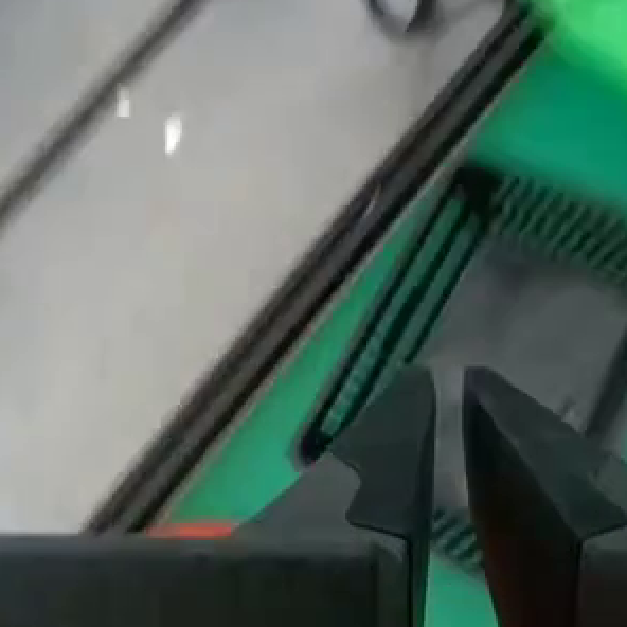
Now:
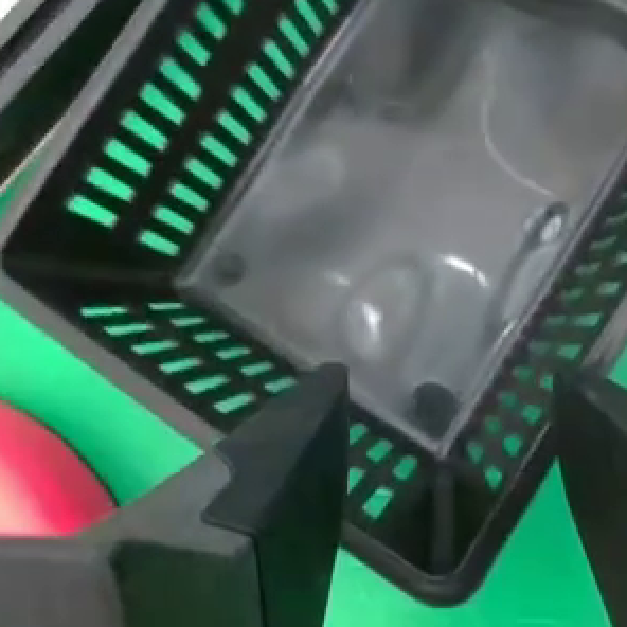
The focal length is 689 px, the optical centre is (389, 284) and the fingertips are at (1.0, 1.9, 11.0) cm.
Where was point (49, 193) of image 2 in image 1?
[320, 416]
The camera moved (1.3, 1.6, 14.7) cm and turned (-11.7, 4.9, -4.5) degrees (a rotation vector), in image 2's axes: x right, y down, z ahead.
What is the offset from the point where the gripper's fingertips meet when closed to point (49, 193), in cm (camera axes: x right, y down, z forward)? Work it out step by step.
Same point in image 1: (320, 416)
Lens distortion: small
With the camera's turn undone = (320, 416) rotated by (11.7, -4.9, 4.5) degrees = (257, 266)
Parallax in x = 257 − 49 = 208 px
Pixels from centre = 257 − 389 = -132 px
Depth = (focal length × move right − pixels from centre × move ahead) / parallax = (689 × 1.3 − (-132) × 14.7) / 208 = (895.7 − (-1940.4)) / 208 = 2836.1 / 208 = 13.6 cm
Right of the camera = (x − centre x) × depth / focal length = (49 − 389) × 13.6 / 689 = -6.7 cm
Down from the camera = (y − centre y) × depth / focal length = (193 − 284) × 13.6 / 689 = -1.8 cm
From the fingertips = (right, down, depth) − fingertips = (-6.7, -1.8, 13.6) − (1.0, 1.9, 11.0) = (-7.7, -3.7, 2.6) cm
Between the fingers? no
